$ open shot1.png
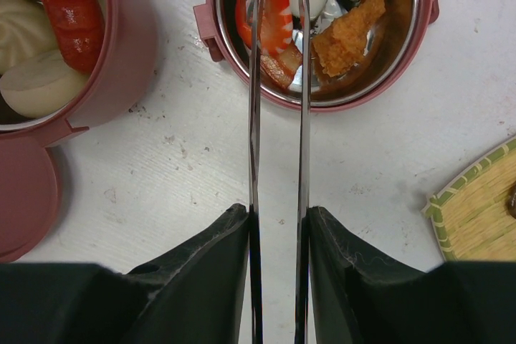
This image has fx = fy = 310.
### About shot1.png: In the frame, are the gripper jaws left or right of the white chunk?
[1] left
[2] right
[2]

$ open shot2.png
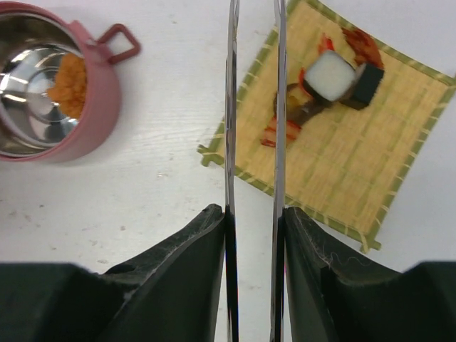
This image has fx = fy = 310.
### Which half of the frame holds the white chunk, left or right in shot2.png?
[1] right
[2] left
[1]

